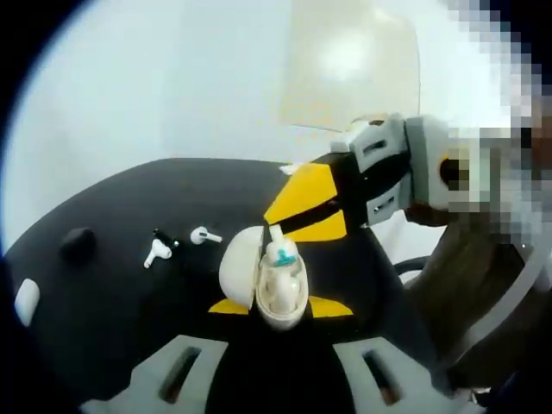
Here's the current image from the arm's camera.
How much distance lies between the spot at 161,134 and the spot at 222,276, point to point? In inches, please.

33.2 inches

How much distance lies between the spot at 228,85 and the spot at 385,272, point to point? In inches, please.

29.2 inches

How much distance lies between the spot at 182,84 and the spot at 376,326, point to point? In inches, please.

35.3 inches

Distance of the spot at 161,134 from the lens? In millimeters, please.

634 millimeters

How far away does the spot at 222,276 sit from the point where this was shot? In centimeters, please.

8.2 centimeters

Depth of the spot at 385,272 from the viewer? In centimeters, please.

15.5 centimeters

